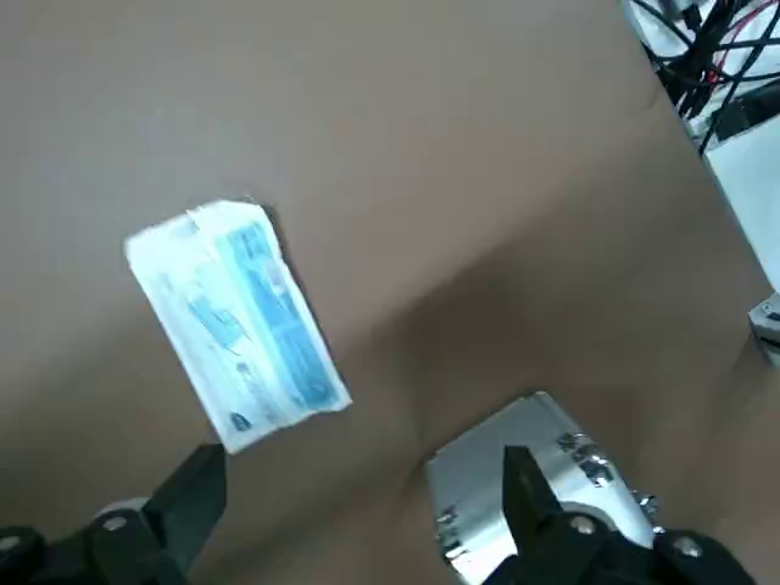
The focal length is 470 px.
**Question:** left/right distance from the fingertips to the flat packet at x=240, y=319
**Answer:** 150 millimetres left

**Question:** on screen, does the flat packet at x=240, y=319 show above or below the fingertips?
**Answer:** Above

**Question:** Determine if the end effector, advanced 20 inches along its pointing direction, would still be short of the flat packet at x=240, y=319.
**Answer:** No

